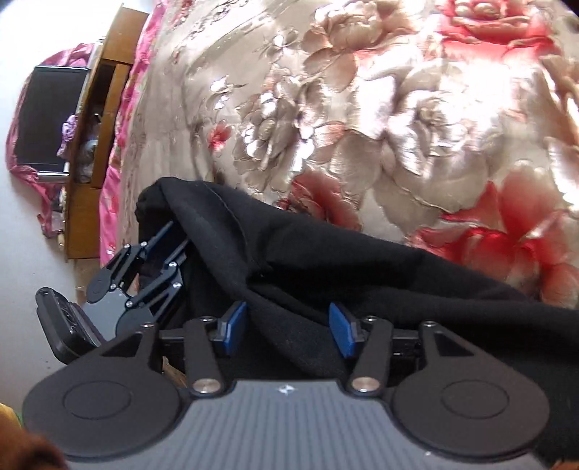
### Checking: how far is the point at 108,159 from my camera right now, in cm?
about 104.4 cm

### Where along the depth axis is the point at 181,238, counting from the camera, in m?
about 0.290 m

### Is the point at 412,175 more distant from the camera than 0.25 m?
no

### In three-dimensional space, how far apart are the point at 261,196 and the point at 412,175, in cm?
about 12.2 cm

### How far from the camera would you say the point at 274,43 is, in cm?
about 22.2 cm

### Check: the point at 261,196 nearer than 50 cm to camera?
yes

